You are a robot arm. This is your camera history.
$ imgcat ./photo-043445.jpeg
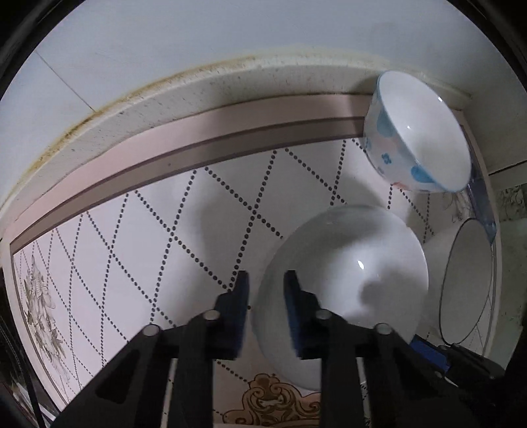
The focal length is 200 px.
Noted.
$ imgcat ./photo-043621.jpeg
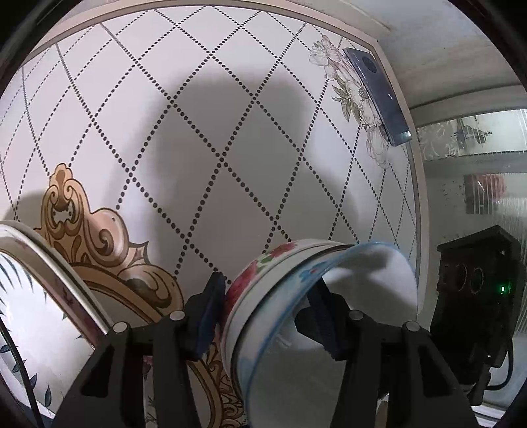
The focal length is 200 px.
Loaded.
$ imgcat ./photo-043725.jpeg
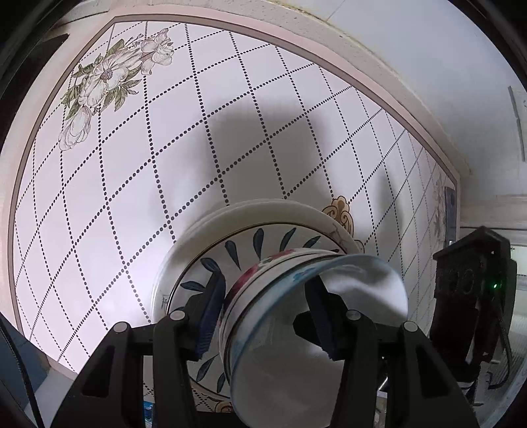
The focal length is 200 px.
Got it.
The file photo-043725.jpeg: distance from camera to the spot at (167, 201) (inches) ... 6.6
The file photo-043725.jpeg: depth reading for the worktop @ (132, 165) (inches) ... 6.1
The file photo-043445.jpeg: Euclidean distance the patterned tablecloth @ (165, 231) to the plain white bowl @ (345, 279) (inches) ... 5.9
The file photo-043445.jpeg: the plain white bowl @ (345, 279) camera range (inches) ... 5.7
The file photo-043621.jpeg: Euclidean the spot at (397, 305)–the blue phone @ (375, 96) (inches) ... 9.8
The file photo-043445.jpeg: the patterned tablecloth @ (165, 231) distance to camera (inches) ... 5.9
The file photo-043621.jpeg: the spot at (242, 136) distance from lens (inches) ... 5.7
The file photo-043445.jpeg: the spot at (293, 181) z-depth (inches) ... 6.3
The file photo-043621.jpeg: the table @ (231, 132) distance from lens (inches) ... 5.5
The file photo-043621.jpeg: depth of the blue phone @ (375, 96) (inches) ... 7.8
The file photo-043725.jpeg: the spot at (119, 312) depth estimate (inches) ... 5.9
